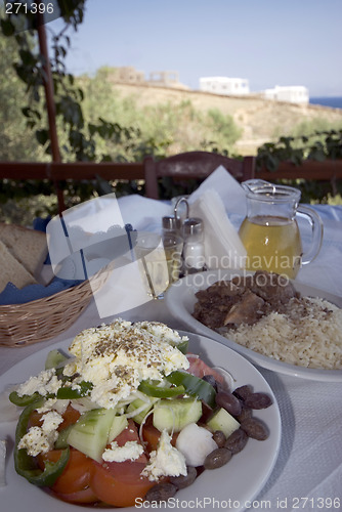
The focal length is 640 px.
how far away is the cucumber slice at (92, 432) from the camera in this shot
52.8 cm

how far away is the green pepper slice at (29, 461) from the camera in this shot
54.1 cm

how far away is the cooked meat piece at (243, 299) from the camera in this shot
75.2 cm

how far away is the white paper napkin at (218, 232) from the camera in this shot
92.1 cm

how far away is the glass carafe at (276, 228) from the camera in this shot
89.6 cm

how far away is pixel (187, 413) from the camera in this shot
55.8 cm

